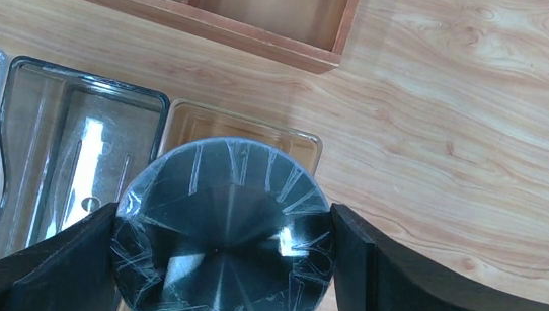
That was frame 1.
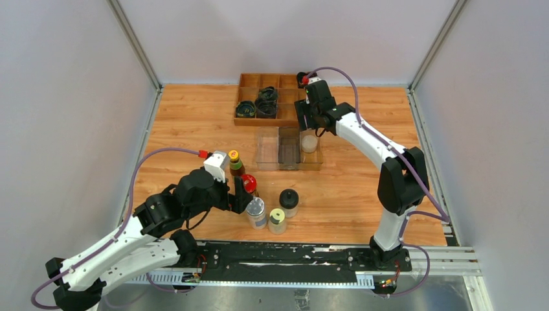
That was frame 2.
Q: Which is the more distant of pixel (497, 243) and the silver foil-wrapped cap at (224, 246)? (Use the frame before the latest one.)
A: Pixel (497, 243)
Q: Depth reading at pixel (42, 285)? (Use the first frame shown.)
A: 83 millimeters
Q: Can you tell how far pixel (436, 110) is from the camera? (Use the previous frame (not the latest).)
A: 301 millimeters
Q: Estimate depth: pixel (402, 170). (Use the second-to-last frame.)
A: 301 millimeters
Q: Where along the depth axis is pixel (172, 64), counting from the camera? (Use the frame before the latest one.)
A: 276 millimeters
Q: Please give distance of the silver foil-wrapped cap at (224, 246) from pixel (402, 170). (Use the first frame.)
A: 199 millimeters
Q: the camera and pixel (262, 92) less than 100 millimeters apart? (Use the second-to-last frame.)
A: No
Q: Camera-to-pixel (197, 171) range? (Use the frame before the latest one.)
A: 130 millimeters
